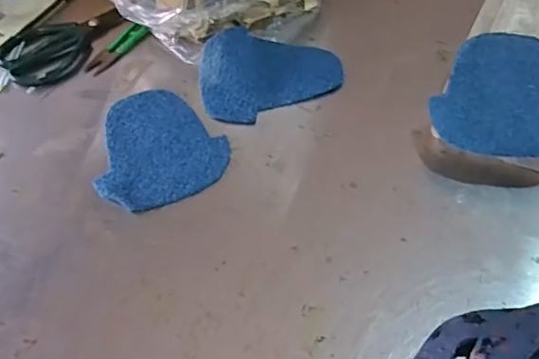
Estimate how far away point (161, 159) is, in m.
0.557
